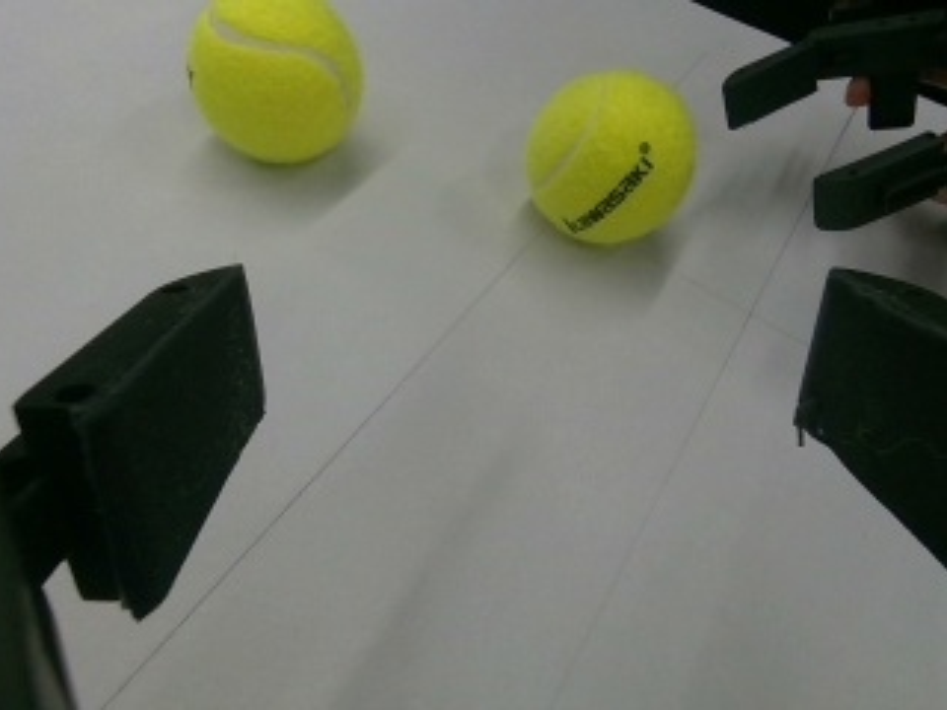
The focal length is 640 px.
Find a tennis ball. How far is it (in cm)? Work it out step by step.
Pixel: (611, 143)
Edges: (609, 72), (609, 244)
Apparent size = 244 - 72 = 172 px
Actual size: about 6.3 cm
Distance = focal length * actual size / apparent size = 640 * 6.3 / 172 = 23.4 cm
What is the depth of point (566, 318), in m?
0.250
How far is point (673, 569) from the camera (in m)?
0.198
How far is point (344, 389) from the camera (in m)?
0.215
